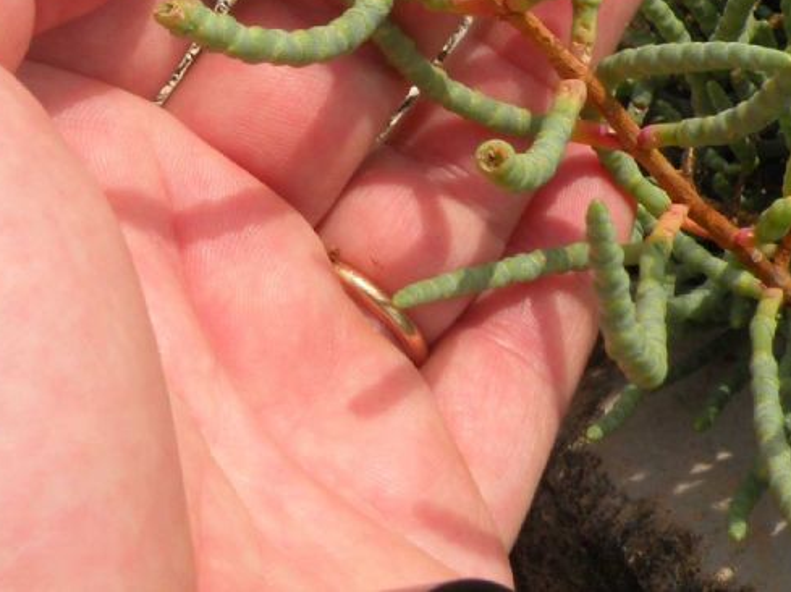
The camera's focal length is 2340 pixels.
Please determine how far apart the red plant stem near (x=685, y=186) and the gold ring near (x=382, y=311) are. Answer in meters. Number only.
0.048

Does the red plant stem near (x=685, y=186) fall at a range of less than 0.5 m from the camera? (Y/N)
Y

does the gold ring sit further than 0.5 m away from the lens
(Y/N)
N

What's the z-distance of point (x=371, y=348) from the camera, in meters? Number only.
0.316

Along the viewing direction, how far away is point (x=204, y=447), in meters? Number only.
0.296

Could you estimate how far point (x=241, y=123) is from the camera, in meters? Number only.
0.318

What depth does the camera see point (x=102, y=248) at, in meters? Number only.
0.280

